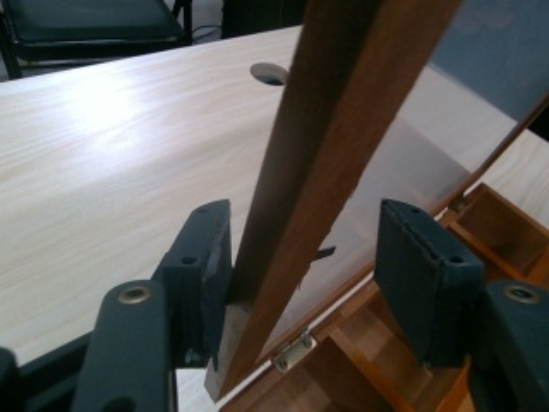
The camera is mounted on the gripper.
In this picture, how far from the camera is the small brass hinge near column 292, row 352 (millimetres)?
177 millimeters
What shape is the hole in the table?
Round
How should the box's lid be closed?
Lower it slowly by its frame
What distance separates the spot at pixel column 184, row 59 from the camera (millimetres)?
415 millimeters
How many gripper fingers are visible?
There are two gripper fingers.
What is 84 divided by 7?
84 divided by 7 is 12.
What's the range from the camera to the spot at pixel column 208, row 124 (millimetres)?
350 millimeters
